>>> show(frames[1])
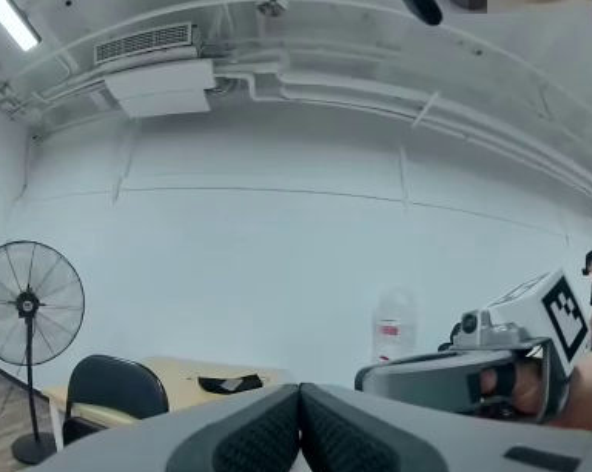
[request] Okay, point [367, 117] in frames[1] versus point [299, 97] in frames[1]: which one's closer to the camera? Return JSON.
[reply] {"result": "point [299, 97] in frames[1]"}
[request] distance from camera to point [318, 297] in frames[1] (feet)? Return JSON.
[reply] {"result_ft": 5.7}
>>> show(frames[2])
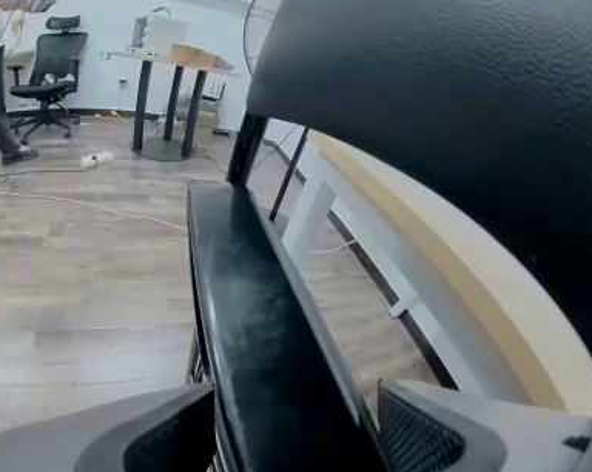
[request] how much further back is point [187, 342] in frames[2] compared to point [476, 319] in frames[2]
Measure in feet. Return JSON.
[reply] {"result_ft": 1.9}
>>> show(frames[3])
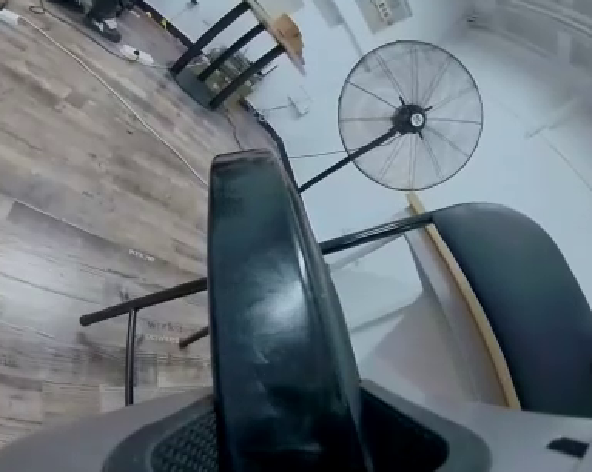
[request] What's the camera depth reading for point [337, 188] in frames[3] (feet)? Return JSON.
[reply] {"result_ft": 7.2}
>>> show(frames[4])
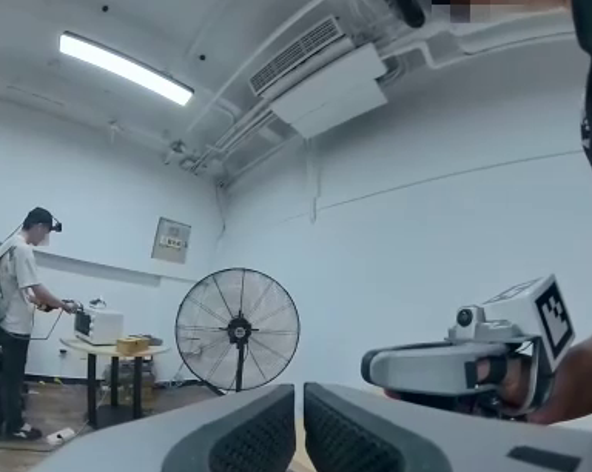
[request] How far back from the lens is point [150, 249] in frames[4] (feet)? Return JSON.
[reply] {"result_ft": 9.3}
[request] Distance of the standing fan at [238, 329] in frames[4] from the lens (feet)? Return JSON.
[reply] {"result_ft": 4.3}
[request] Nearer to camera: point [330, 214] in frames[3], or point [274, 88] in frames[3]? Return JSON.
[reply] {"result": "point [330, 214] in frames[3]"}
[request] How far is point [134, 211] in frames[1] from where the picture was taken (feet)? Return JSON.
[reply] {"result_ft": 6.4}
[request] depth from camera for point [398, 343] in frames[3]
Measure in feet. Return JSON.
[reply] {"result_ft": 4.2}
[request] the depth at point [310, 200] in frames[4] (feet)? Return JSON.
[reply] {"result_ft": 7.8}
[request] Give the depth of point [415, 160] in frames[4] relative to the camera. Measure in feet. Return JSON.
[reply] {"result_ft": 5.6}
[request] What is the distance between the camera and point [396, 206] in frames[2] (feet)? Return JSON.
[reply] {"result_ft": 0.9}
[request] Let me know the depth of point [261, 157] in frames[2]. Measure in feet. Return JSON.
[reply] {"result_ft": 8.5}
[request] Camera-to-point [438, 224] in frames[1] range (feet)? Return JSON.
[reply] {"result_ft": 6.5}
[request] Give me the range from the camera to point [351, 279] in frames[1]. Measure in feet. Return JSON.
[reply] {"result_ft": 5.9}
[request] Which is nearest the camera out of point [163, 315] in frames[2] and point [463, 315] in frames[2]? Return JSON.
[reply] {"result": "point [463, 315] in frames[2]"}
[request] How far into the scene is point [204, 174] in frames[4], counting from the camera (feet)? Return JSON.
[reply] {"result_ft": 11.8}
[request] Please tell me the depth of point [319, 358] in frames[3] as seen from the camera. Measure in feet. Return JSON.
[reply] {"result_ft": 0.3}
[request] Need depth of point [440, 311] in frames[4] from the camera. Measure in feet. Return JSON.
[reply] {"result_ft": 4.1}
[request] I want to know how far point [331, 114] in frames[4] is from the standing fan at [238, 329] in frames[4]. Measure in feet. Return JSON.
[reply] {"result_ft": 6.5}
